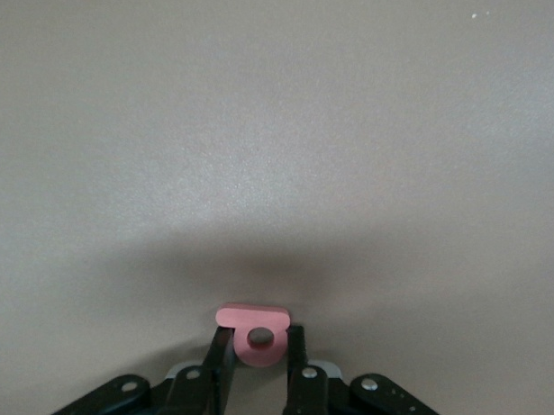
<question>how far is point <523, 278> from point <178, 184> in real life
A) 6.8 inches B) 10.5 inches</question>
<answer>A) 6.8 inches</answer>
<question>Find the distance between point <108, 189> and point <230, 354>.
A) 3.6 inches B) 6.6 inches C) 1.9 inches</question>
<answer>A) 3.6 inches</answer>
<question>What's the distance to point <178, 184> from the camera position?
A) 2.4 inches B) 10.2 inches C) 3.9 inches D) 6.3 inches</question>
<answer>D) 6.3 inches</answer>
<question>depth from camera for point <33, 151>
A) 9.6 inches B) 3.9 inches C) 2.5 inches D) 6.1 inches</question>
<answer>D) 6.1 inches</answer>
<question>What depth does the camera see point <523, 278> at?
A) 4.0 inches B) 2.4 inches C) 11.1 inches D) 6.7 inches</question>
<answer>D) 6.7 inches</answer>
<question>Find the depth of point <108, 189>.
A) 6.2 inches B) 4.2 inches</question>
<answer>A) 6.2 inches</answer>
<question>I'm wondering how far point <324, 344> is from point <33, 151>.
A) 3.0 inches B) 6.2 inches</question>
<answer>B) 6.2 inches</answer>
